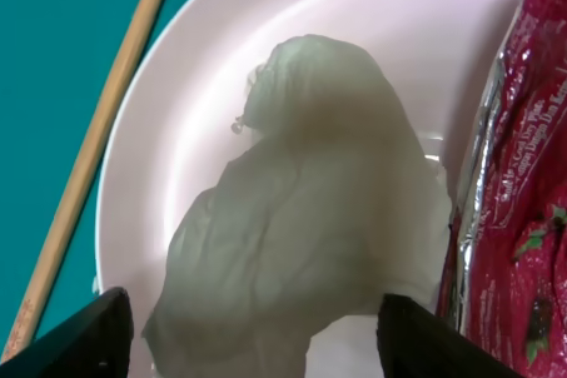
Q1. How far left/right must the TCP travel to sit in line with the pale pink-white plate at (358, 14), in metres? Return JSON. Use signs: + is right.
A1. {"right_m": 0.029}

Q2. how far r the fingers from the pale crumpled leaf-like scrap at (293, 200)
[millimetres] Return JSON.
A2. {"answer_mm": 33}

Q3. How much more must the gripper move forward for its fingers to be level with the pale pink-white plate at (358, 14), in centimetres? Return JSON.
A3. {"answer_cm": 4.6}

